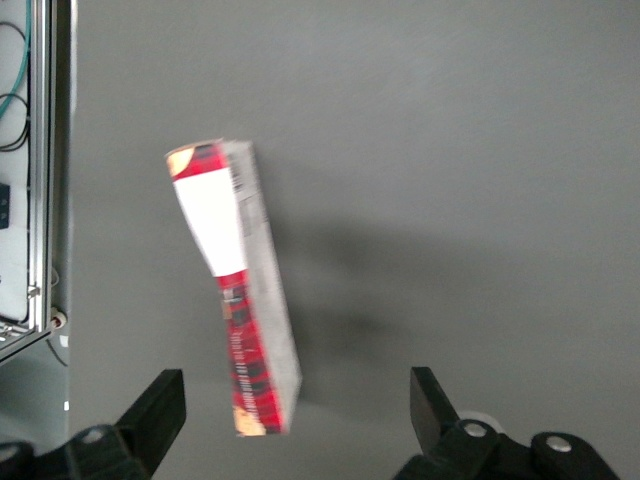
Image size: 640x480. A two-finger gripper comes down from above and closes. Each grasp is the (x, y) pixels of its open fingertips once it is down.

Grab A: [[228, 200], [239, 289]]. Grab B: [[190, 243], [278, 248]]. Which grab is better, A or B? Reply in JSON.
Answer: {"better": "B", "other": "too_narrow"}

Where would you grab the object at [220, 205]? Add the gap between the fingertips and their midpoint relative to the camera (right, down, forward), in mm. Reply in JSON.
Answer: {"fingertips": [[209, 289], [286, 273]], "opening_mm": 67, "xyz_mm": [-62, 29, 315]}

